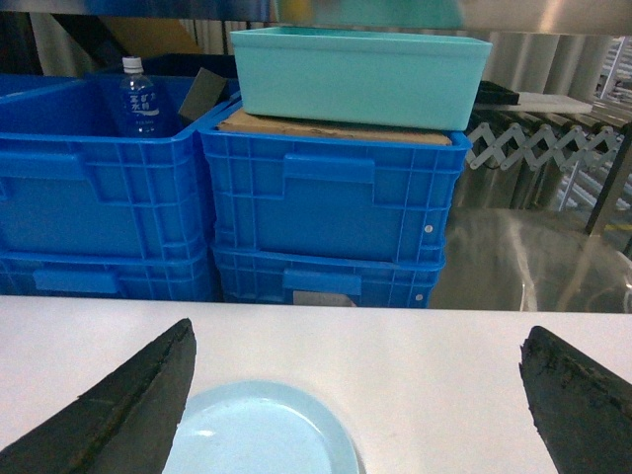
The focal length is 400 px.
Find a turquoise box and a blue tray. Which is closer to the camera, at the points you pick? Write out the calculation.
Turquoise box: at (360, 74), depth ≈ 48.5 cm
Blue tray: at (257, 434), depth ≈ 34.9 cm
Comparison: 34.9 < 48.5
Answer: blue tray
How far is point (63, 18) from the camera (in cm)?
115.7
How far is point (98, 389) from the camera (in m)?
0.07
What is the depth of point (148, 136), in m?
0.75
